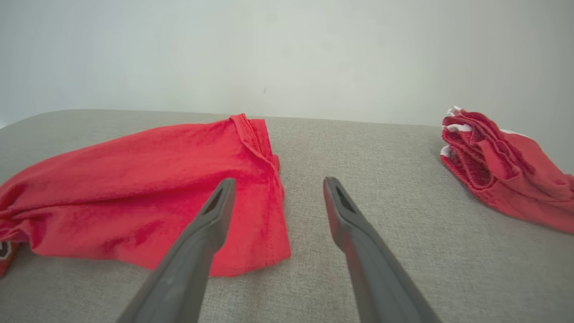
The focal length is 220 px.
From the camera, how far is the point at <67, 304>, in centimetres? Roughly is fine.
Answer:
About 15 centimetres from the camera.
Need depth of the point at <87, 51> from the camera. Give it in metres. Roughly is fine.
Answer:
Maybe 0.57 metres.
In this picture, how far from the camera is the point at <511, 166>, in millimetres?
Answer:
It's roughly 189 millimetres from the lens.
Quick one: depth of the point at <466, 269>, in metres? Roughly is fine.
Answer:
About 0.16 metres.
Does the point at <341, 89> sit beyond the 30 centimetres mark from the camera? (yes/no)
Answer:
Yes
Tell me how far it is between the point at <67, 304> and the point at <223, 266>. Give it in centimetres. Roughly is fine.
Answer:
12 centimetres
